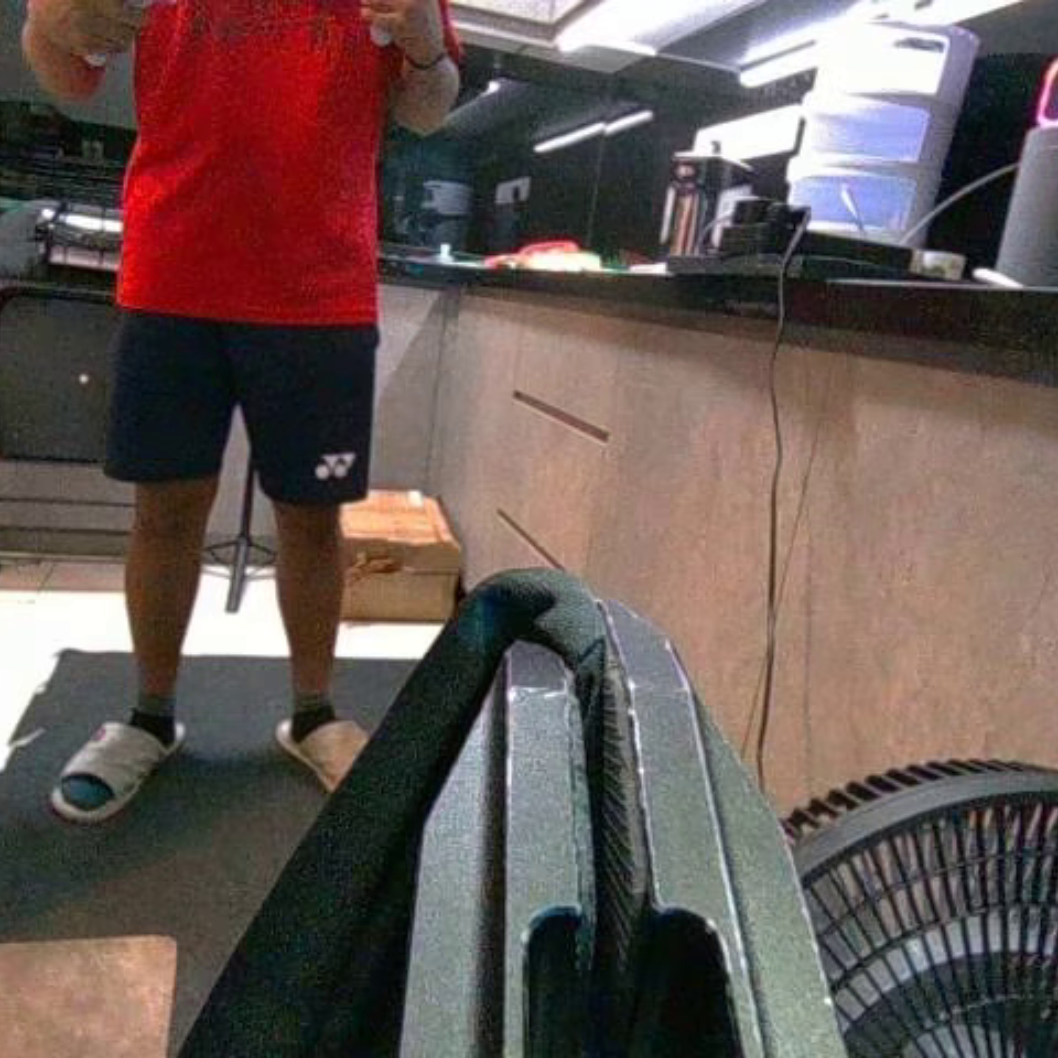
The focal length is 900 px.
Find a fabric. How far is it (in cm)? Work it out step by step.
Location: (261, 93)
Edges: (135, 148), (376, 168)
Apparent size = sqrt((376 - 135)^2 + (168 - 148)^2) = 242 px
Real size ≈ 30.3 cm
Distance = focal length * real size / apparent size = 900 * 30.3 / 242 = 112.7 cm
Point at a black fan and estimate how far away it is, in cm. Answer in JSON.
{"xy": [984, 893], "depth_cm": 36.9}
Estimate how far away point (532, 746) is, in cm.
7.8
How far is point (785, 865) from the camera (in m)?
0.070
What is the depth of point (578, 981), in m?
0.065
